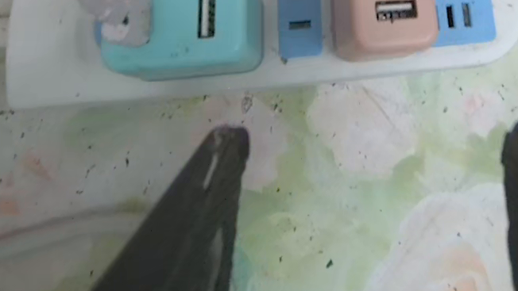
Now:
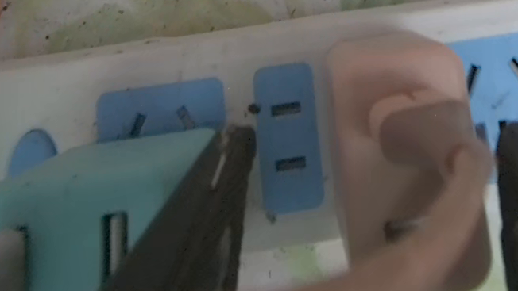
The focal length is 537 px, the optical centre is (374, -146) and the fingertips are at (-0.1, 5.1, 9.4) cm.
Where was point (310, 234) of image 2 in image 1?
[308, 74]
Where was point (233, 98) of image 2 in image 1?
out of view
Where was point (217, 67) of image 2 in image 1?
out of view
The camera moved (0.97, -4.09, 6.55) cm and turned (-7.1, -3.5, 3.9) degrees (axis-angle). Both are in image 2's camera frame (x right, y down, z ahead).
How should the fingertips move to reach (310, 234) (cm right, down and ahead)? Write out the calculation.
Match in image 1: (308, 74)
Lens distortion: small
With the camera's turn undone = (308, 74) rotated by (7.1, 3.5, -3.9) degrees = (355, 2)
Shift in y = 2 - 234 = -232 px
Pixels from centre = 2 - (-146) = 148 px
Depth = (focal length · move down - pixels from centre · move ahead) / shift = (537 · (-4.09) - 148 · 6.55) / (-232) = (-2196.33 - 969.4) / (-232) = -3165.73 / (-232) = 13.6 cm
Right of the camera ≈ -1.6 cm
Down from the camera ≈ 9.0 cm
From the fingertips = (right, down, depth) - fingertips = (-1.6, 9.0, 13.6) - (-0.1, 5.1, 9.4) = (-1.5, 3.9, 4.2) cm
Between the fingers? no
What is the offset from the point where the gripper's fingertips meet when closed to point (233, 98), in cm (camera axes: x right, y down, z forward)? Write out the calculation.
Match in image 1: out of view, so can't triangulate
Estimated depth ≈ 14.4 cm
Right of the camera ≈ -3.8 cm
Down from the camera ≈ 6.1 cm
From the fingertips = (right, down, depth) - fingertips = (-3.8, 6.1, 14.4) - (-0.1, 5.1, 9.4) = (-3.7, 1.0, 5.0) cm
Between the fingers? no
